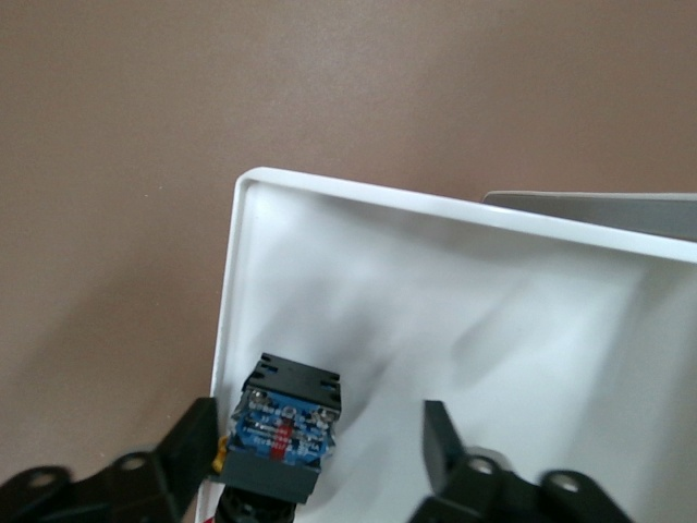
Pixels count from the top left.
Q: Which object has the greater depth, point <245, 498> or point <473, 159>?
A. point <245, 498>
B. point <473, 159>
A: B. point <473, 159>
Q: Looking at this photo, what's the depth of point <50, 20>?
A. 27.2 in
B. 10.7 in
C. 43.4 in
D. 17.0 in
A: B. 10.7 in
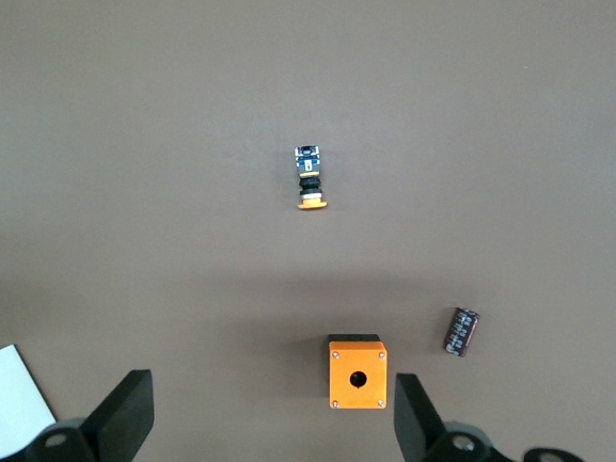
Q: Looking at this photo, what's the depth of point <368, 122>?
A. 22.1 in
B. 13.7 in
A: A. 22.1 in
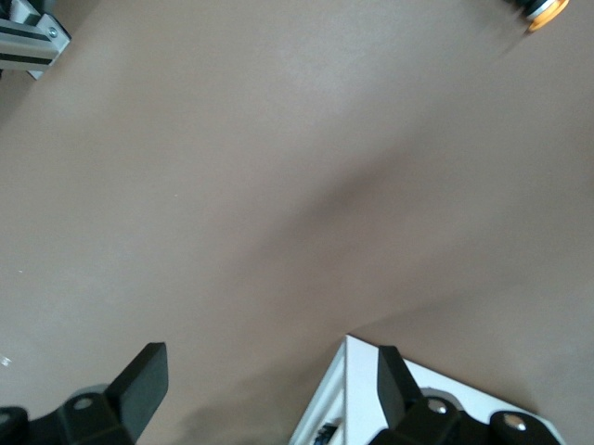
Q: Looking at this photo, what's the depth of point <401, 396>?
A. 1.3 in
B. 2.4 in
C. 4.5 in
D. 0.7 in
A: C. 4.5 in
